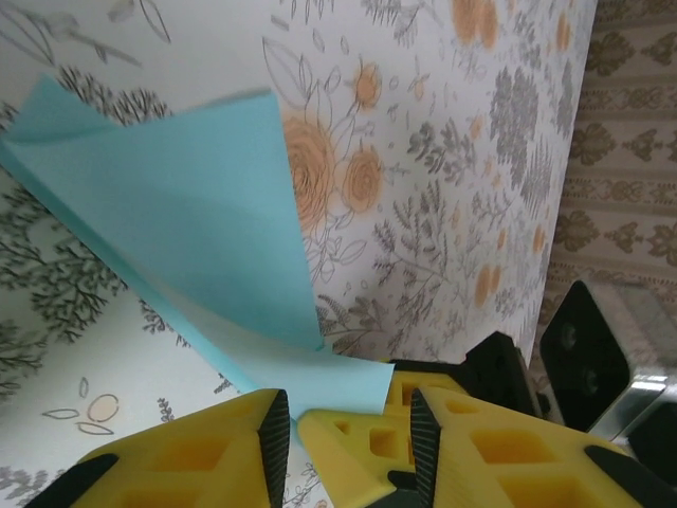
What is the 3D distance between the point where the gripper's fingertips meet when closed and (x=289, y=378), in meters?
0.054

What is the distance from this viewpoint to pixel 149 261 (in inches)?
4.16

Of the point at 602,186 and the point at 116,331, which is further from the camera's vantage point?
the point at 602,186

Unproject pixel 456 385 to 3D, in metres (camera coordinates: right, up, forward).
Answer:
(0.046, -0.052, 0.164)

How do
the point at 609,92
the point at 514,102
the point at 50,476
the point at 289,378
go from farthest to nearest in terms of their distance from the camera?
the point at 609,92, the point at 514,102, the point at 289,378, the point at 50,476

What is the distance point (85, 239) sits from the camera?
92mm

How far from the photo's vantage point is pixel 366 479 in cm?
13.4

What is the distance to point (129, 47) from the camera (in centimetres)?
9.3

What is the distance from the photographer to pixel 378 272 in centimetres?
20.5

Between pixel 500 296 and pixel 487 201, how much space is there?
0.438 ft

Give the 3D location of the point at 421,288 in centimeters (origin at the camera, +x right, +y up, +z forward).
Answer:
(4.9, -2.1, 25.2)

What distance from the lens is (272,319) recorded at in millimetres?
147

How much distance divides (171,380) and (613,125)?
2.431 feet

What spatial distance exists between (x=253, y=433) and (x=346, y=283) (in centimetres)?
11.6

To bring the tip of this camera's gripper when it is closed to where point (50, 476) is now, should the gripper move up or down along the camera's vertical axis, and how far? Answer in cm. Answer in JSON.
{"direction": "down", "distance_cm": 1.7}

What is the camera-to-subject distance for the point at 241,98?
0.121 m

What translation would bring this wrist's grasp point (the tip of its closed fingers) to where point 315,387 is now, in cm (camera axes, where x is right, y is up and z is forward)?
(-1.1, -1.2, 5.1)

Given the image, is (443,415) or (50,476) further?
(50,476)

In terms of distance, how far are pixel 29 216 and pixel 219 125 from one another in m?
0.053

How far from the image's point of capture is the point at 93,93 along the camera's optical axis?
3.49 inches

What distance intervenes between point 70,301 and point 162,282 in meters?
0.022

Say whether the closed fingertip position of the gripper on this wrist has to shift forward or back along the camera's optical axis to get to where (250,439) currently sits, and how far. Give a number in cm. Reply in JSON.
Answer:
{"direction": "back", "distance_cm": 2.6}

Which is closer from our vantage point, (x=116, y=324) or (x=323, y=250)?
(x=116, y=324)

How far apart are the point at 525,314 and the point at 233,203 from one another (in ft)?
1.715

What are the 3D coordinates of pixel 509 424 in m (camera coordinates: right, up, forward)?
(0.029, -0.029, 0.071)

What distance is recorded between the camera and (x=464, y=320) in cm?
33.5

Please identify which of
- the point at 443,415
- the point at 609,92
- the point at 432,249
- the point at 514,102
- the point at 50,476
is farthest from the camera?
the point at 609,92
